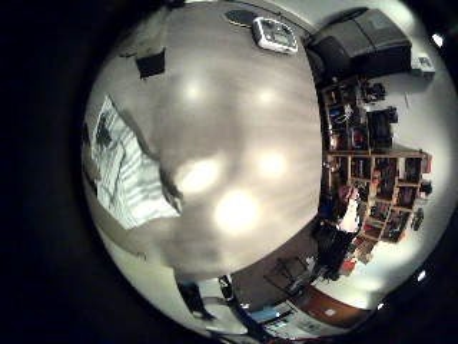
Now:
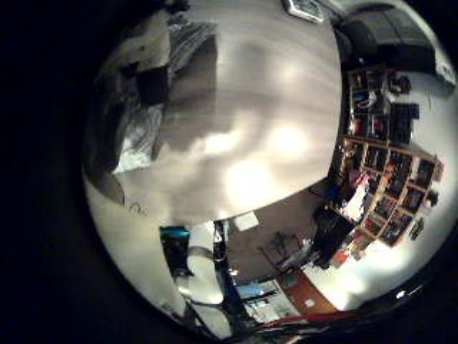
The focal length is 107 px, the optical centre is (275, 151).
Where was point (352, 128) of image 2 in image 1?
[333, 143]
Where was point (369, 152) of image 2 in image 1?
[354, 163]
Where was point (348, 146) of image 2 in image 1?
[332, 162]
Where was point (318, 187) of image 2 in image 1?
hidden
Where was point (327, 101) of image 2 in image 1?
[308, 146]
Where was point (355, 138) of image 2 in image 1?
[338, 152]
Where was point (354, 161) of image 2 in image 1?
[340, 174]
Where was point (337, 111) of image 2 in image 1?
[318, 152]
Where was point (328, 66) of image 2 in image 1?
[306, 107]
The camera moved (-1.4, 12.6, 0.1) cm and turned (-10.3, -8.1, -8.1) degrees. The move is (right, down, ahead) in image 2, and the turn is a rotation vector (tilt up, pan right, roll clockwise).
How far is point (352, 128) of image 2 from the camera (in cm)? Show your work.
Same point in image 1: (333, 143)
Lens distortion: too large to triangulate
Estimated depth ~ 157.5 cm
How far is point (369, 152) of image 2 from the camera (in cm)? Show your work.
Same point in image 1: (354, 163)
Lens distortion: too large to triangulate
Estimated depth ~ 144.4 cm
